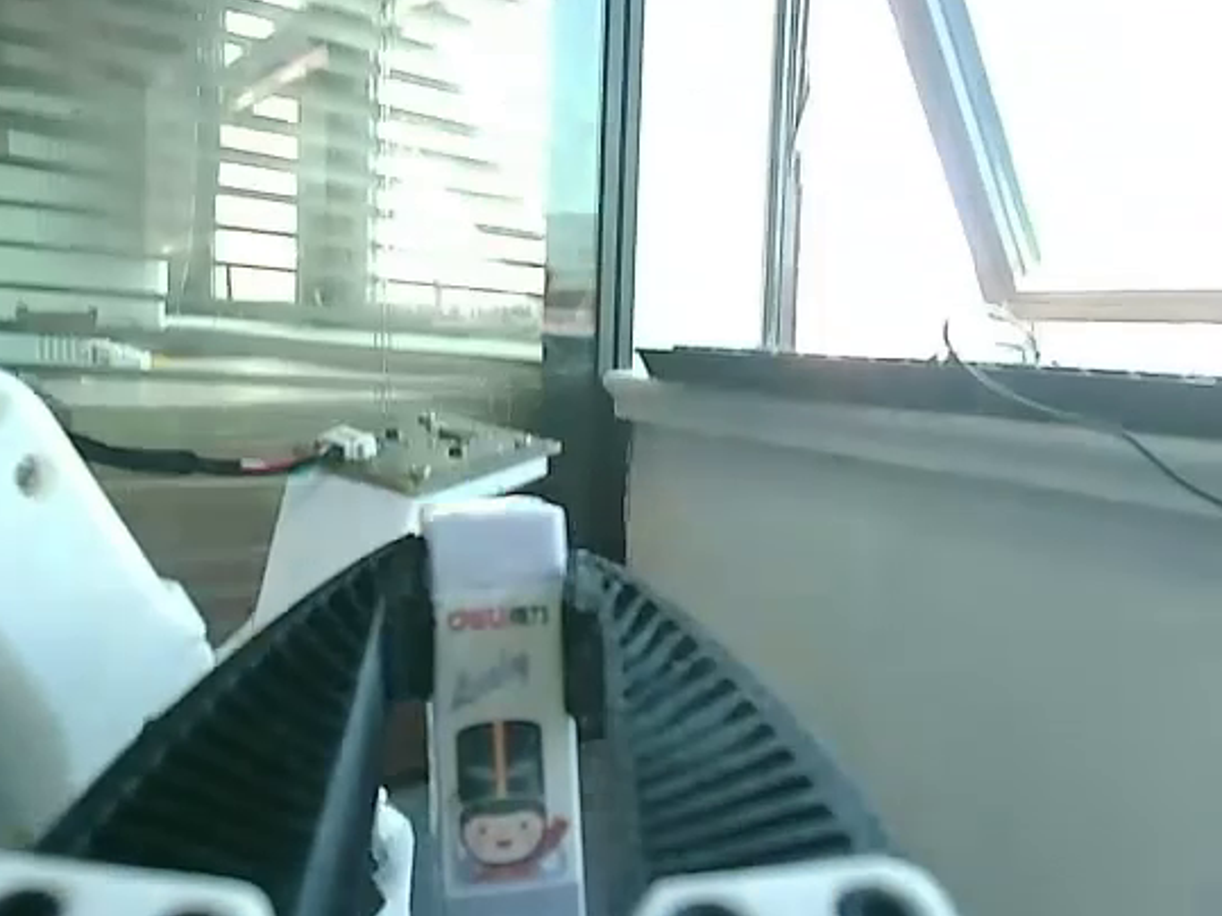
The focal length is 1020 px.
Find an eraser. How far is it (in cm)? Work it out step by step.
Pixel: (502, 719)
Edges: (432, 715), (566, 708)
Size in pixels = sqrt((566 - 432)**2 + (715 - 708)**2) = 134 px
Physical size ~ 1.6 cm
Depth = focal length * physical size / size in pixels = 1020 * 1.6 / 134 = 12.2 cm
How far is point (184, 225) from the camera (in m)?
0.64
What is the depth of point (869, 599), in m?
0.56
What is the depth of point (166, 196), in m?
0.63
